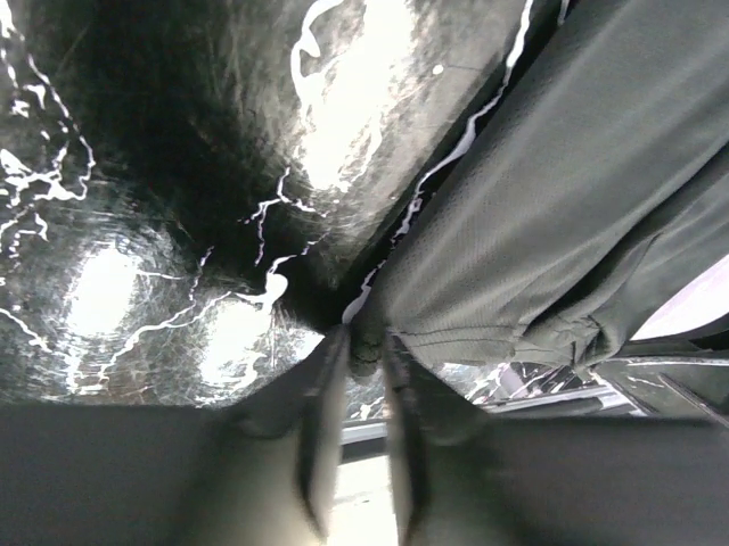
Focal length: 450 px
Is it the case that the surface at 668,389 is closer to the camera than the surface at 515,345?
no
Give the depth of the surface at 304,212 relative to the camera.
10.7cm
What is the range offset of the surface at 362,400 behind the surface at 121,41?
13.0cm
